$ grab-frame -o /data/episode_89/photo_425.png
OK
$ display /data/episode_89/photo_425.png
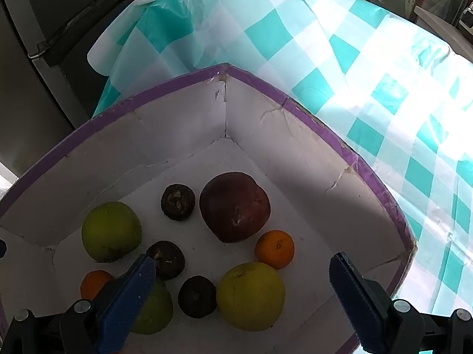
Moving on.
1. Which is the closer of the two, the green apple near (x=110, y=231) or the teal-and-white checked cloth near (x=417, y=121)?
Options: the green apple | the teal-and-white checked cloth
the green apple
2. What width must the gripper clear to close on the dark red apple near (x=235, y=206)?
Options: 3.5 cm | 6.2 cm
6.2 cm
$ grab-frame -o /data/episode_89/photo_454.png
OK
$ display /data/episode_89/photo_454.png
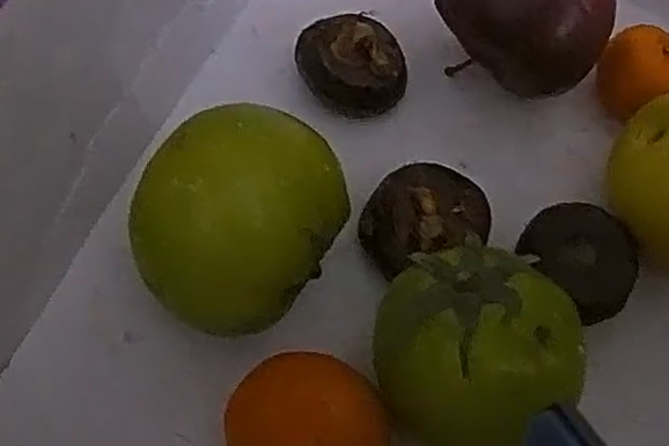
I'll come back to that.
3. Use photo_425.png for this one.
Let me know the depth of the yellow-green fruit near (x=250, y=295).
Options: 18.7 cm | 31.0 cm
18.7 cm
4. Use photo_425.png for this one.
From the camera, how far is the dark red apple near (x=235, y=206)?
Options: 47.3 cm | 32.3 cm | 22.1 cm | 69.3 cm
22.1 cm
